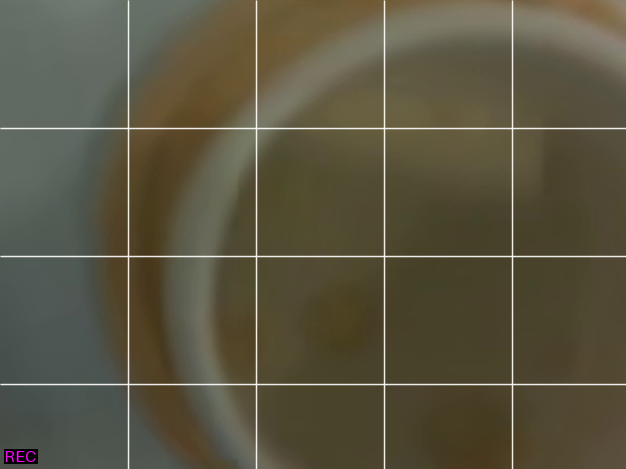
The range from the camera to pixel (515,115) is seventeen centimetres.
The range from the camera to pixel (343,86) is seventeen centimetres.
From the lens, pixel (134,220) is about seventeen centimetres away.
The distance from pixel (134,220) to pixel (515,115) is five centimetres.
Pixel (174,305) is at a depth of seventeen centimetres.
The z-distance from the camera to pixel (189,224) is seventeen centimetres.
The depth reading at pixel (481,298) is eighteen centimetres.
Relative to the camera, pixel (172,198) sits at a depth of seventeen centimetres.
